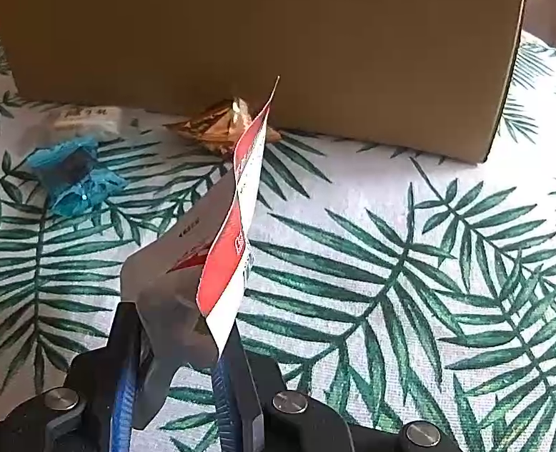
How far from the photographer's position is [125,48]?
0.713 ft

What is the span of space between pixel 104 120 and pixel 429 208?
0.171 m

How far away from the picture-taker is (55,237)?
174mm

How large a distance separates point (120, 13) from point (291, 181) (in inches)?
4.93

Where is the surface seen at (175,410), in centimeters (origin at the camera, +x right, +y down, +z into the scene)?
(-2.9, 5.7, 12.5)

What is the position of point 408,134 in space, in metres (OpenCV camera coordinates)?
(0.069, -0.046, 0.218)

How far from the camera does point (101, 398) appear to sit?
0.243 ft

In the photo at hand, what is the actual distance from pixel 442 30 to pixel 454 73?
2.2 centimetres

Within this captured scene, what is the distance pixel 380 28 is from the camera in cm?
18.2

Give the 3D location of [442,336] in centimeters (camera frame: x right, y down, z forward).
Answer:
(6.0, 3.9, 14.8)

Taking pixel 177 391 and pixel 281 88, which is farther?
pixel 281 88

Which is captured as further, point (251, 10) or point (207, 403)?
point (251, 10)

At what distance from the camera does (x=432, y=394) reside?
132 millimetres

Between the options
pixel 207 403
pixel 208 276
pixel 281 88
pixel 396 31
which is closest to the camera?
pixel 208 276

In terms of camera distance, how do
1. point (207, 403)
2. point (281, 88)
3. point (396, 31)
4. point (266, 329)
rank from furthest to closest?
point (281, 88)
point (396, 31)
point (266, 329)
point (207, 403)

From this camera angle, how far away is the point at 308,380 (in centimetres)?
13.5

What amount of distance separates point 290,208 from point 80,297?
9.5 cm

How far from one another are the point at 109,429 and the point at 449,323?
0.409 ft

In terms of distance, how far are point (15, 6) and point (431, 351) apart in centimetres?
28.0

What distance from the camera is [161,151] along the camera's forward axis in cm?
22.1

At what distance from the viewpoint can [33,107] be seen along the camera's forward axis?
0.256m

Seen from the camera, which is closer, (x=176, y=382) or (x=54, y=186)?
(x=176, y=382)

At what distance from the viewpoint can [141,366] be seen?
9.6 centimetres
